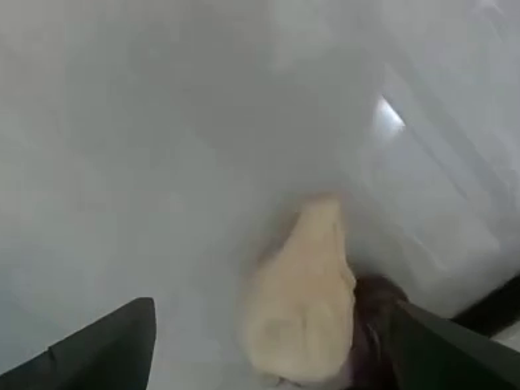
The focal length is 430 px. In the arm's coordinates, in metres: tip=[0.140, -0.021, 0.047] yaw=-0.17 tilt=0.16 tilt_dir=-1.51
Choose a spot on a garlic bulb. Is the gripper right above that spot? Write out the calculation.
Garlic bulb: at (303, 295)
Where the gripper would land: (261, 213)
Gap right in the image ≈ 0.014 m
Gap up in the image ≈ -0.022 m
Image right, in the arm's axes = (cos(yaw), sin(yaw)) = (cos(-0.17), sin(-0.17)) = (0.986, -0.169)
Image up, in the arm's axes = (-sin(yaw), cos(yaw)) = (0.169, 0.986)
Move = gap right × image right + gap up × image up = 0.014 × (0.986, -0.169) + (-0.022) × (0.169, 0.986) = (0.010, -0.024) m
New position = tip + move = (0.140, -0.021) + (0.010, -0.024) = (0.150, -0.045) m
Length of the move = √(0.010² + (-0.024)²) = 0.026 m
Lined up (within 0.02 m)? 0.026 ≥ 0.02, so no
